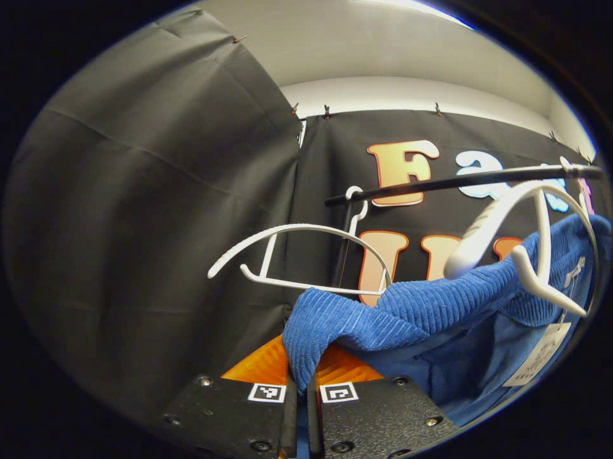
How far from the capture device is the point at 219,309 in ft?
1.576

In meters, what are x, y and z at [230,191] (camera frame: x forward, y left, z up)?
(0.537, 0.214, 0.122)

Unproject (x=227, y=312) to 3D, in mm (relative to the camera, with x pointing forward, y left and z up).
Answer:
(499, 223, -263)

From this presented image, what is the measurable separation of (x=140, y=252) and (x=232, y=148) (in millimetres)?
410

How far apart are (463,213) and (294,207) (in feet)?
2.074

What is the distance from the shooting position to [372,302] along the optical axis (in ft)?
1.938

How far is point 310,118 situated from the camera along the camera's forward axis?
96.0 centimetres

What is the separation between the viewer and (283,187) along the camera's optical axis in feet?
2.581

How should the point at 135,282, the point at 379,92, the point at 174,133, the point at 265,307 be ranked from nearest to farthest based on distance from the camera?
1. the point at 135,282
2. the point at 174,133
3. the point at 265,307
4. the point at 379,92

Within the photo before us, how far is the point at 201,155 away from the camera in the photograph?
0.431m

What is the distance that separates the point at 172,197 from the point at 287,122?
0.670 m

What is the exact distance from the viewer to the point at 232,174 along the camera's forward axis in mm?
543

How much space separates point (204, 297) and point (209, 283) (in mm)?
44

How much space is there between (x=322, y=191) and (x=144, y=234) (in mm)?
635

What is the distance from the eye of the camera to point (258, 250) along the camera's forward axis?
0.648 metres

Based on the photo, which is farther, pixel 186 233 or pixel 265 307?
pixel 265 307

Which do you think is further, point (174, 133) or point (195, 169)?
point (195, 169)

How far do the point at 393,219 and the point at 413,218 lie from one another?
66 mm

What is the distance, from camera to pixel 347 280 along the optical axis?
2.167ft

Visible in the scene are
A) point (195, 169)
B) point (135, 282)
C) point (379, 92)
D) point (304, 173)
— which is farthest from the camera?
point (379, 92)

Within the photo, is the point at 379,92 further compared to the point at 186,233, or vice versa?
the point at 379,92

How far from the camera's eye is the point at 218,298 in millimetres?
482

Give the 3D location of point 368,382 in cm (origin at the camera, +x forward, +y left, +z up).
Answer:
(6.6, -3.0, -8.1)
